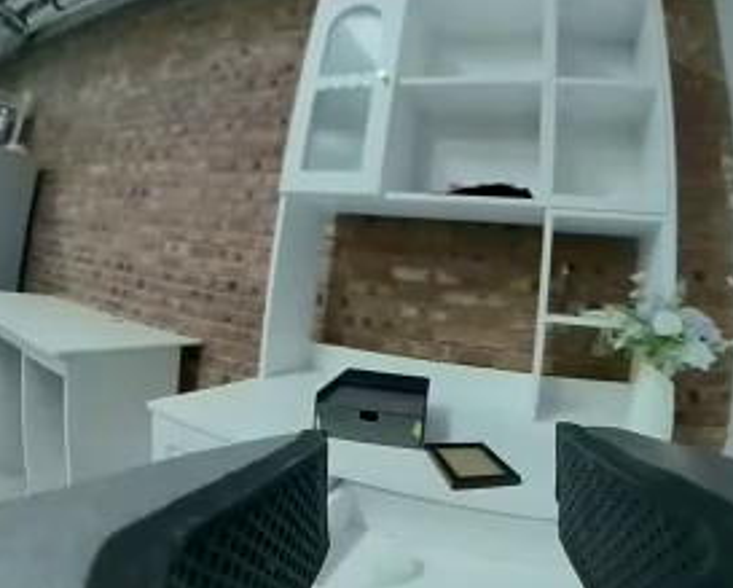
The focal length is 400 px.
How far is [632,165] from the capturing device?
3.095 feet

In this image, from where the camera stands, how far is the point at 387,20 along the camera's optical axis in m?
0.961

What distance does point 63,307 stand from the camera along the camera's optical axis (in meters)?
1.696

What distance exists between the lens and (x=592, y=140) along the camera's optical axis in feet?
3.234

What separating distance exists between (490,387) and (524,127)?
75.9 centimetres

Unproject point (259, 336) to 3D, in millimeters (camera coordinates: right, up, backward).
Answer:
(-383, -156, -1465)

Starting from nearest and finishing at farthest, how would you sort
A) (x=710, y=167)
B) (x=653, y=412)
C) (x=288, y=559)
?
(x=288, y=559) < (x=653, y=412) < (x=710, y=167)

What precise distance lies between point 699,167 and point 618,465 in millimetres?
1311

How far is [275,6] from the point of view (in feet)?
4.945

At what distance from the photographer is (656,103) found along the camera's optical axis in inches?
29.04

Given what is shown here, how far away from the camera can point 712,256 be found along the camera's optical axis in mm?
907

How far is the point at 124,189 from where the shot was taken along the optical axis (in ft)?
5.873

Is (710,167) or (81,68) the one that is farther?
(81,68)

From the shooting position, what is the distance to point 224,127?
1565 mm

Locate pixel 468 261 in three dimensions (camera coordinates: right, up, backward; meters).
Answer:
(0.304, 0.093, -1.184)

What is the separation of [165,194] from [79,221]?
26.69 inches

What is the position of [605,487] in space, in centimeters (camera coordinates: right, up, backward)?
(4.8, -4.2, -7.4)

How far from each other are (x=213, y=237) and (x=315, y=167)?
70.5 cm

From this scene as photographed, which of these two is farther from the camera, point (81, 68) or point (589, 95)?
point (81, 68)

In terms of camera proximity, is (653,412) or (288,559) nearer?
(288,559)

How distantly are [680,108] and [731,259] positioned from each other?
491mm

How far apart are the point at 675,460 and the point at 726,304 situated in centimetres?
126.5

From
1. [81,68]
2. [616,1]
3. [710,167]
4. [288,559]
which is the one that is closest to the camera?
[288,559]
